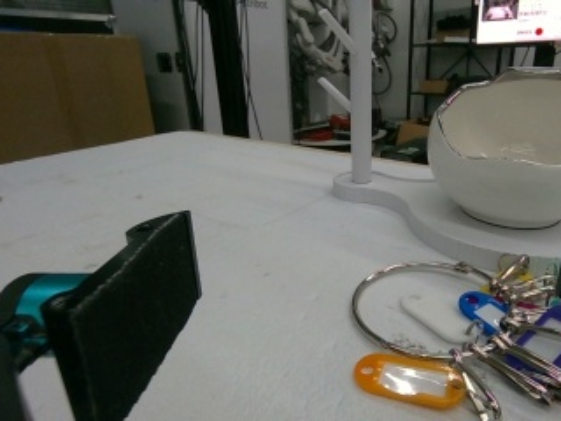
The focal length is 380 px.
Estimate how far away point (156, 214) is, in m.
0.350
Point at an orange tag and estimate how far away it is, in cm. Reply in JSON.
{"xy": [411, 379], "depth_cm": 16.3}
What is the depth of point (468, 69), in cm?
280.5
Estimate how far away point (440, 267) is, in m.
0.248
